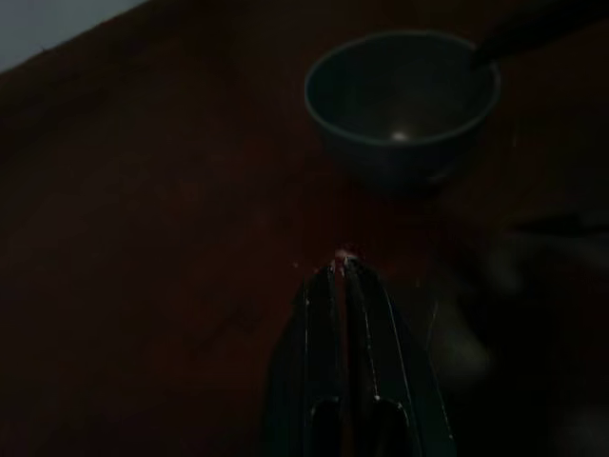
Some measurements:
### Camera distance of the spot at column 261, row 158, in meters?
0.300 m.

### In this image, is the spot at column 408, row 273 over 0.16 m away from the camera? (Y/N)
Y.

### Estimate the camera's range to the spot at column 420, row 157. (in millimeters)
189 mm.

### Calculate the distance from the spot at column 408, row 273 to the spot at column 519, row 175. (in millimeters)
98 mm.

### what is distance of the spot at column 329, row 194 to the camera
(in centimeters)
25.8 cm.

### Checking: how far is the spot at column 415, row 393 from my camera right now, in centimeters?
6.6 cm.

